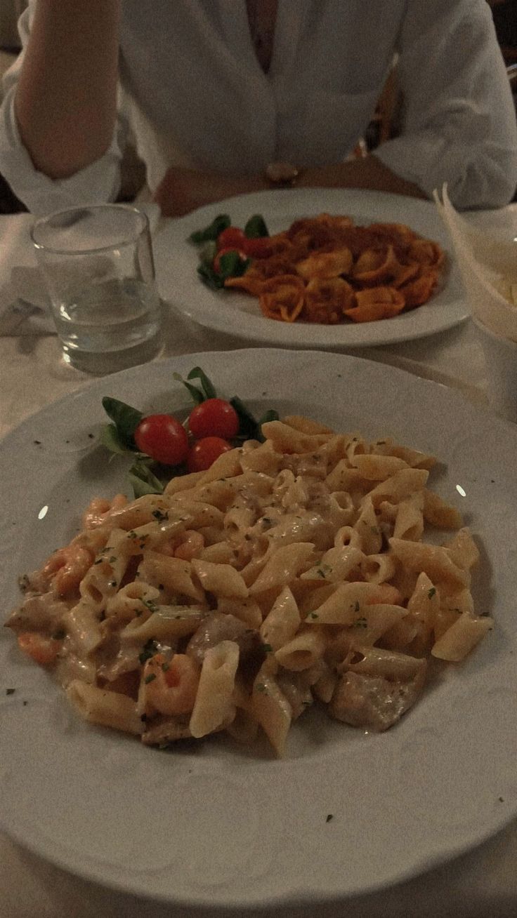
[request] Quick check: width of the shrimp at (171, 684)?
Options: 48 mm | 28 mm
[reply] 28 mm
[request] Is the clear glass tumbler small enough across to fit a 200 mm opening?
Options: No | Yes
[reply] Yes
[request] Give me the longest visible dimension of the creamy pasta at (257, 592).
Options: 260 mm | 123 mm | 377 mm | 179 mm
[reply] 260 mm
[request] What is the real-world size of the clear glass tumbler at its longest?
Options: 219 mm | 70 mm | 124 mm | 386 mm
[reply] 124 mm
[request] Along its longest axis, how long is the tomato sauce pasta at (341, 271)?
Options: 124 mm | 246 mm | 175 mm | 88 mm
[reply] 175 mm
